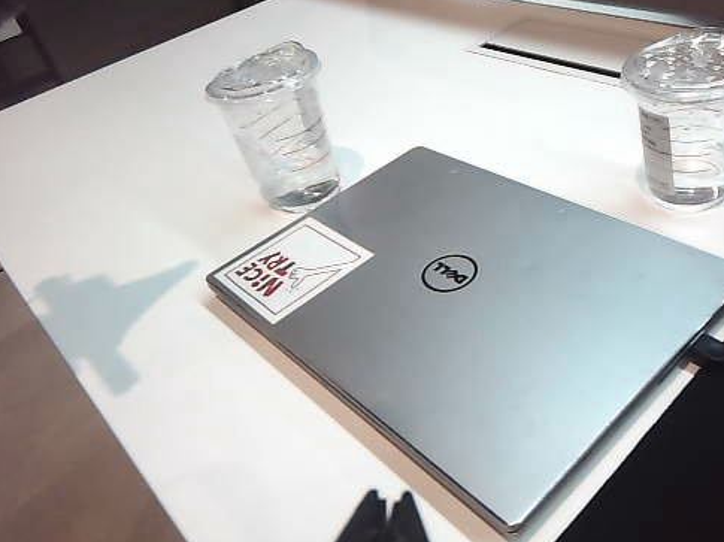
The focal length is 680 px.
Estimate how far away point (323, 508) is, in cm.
36.8
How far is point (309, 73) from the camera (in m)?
0.554
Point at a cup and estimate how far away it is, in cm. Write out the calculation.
Position in the image: (691, 79)
Endpoints: (653, 195), (708, 27)
Span in the image = sqrt((708 - 653)^2 + (195 - 27)^2) = 177 px
True span: about 12.6 cm
Depth = focal length * true span / span in the image = 680 * 12.6 / 177 = 48.4 cm
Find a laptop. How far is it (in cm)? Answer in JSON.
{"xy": [488, 317], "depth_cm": 43.6}
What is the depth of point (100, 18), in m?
2.577
